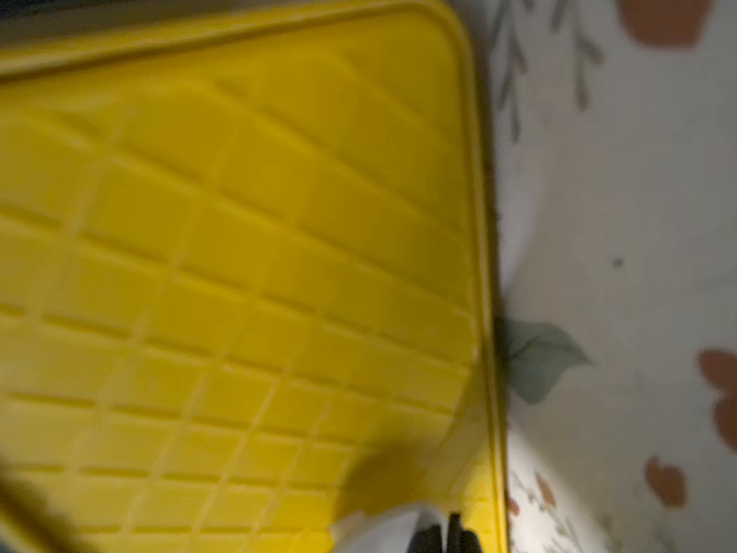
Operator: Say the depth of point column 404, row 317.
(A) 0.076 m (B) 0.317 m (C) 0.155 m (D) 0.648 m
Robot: A
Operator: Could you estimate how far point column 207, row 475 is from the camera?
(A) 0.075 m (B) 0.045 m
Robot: A
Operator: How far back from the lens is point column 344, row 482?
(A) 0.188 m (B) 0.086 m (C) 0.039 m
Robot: B
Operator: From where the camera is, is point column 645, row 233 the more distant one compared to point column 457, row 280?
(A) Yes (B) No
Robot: B
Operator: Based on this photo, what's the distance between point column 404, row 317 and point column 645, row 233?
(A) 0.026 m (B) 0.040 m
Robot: B
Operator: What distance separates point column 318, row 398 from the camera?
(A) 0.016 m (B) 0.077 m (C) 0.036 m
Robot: B
